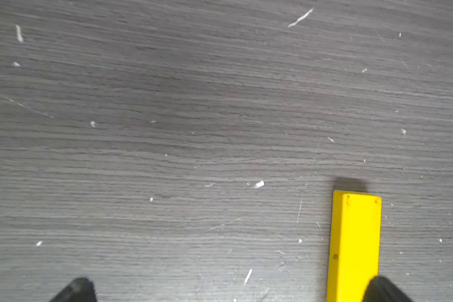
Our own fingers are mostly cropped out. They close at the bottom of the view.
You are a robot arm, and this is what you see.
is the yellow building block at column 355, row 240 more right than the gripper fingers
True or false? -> true
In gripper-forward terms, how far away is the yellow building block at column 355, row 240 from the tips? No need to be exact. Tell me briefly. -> About 9 centimetres.
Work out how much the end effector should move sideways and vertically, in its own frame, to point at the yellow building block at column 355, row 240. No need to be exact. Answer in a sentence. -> Move the gripper 9 centimetres right and 7 centimetres down.
